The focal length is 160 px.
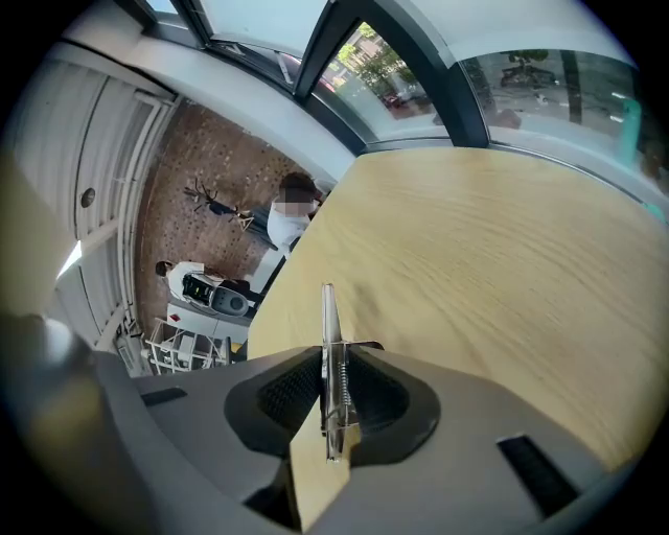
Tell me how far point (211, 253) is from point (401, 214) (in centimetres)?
304.2

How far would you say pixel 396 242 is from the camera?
16.5 centimetres

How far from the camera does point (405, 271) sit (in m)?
0.145

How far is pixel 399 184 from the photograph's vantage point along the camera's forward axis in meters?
0.195

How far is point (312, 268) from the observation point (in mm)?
294

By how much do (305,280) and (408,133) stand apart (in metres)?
1.232

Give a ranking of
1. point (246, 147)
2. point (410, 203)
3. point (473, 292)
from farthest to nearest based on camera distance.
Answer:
point (246, 147), point (410, 203), point (473, 292)

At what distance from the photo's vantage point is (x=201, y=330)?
2243mm

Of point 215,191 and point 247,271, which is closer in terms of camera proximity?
point 215,191

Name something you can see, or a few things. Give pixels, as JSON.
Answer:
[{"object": "small spring", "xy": [344, 382]}]

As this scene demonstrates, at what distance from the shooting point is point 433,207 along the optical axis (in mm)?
143

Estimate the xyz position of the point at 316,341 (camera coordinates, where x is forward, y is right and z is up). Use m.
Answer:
(0.205, -0.027, -0.101)

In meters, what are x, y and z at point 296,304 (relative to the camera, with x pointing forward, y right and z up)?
(0.289, -0.075, -0.069)

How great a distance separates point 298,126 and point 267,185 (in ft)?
4.495

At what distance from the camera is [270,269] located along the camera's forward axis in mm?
2784

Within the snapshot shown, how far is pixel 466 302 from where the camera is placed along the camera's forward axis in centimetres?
9.4

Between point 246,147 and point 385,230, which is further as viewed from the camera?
point 246,147

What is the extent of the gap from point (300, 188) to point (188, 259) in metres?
2.669
